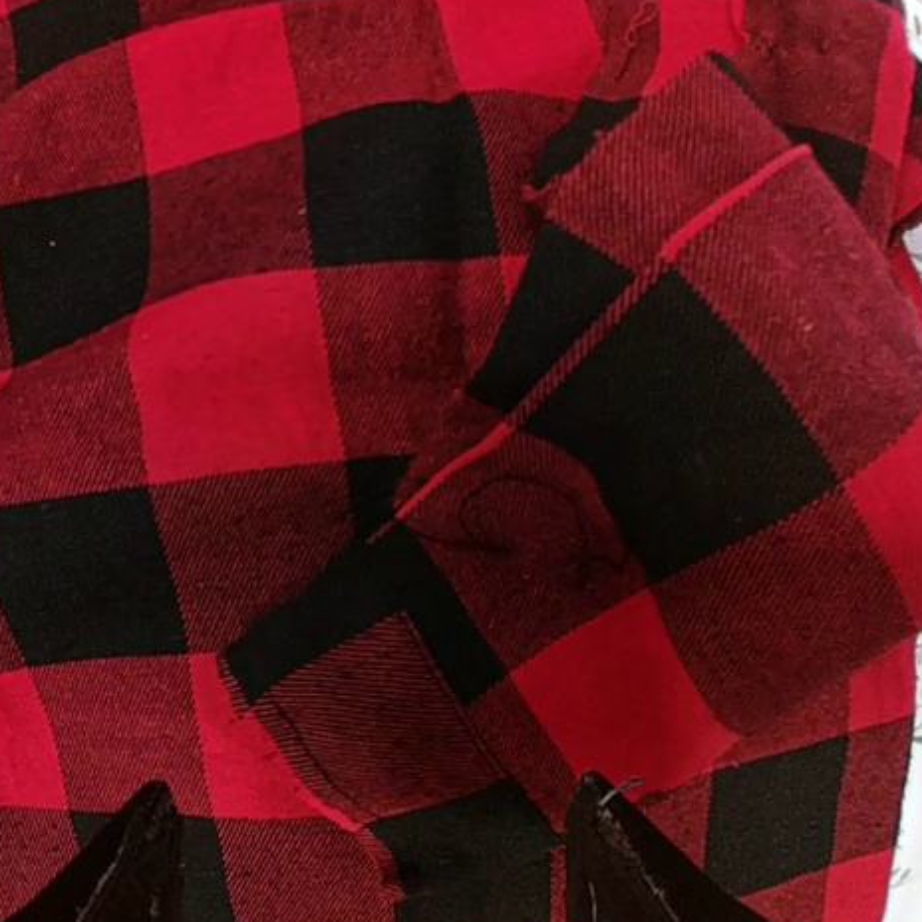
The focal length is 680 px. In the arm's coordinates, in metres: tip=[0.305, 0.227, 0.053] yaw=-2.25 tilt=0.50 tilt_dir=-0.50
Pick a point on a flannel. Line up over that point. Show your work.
Flannel: at (356, 418)
Spot straight below the gripper: (384, 750)
Gap right in the image ≈ -0.005 m
Gap up in the image ≈ 0.063 m
Image right, in the arm's axes = (cos(yaw), sin(yaw)) = (cos(-2.25), sin(-2.25)) = (-0.628, -0.778)
Image up, in the arm's axes = (-sin(yaw), cos(yaw)) = (0.778, -0.628)
Move = gap right × image right + gap up × image up = -0.005 × (-0.628, -0.778) + 0.063 × (0.778, -0.628) = (0.052, -0.036) m
Target = tip + move = (0.305, 0.227) + (0.052, -0.036) = (0.357, 0.191) m
Length of the move = √(0.052² + (-0.036)²) = 0.063 m
Lined up before the move (within 0.02 m)? 0.063 ≥ 0.02, so no
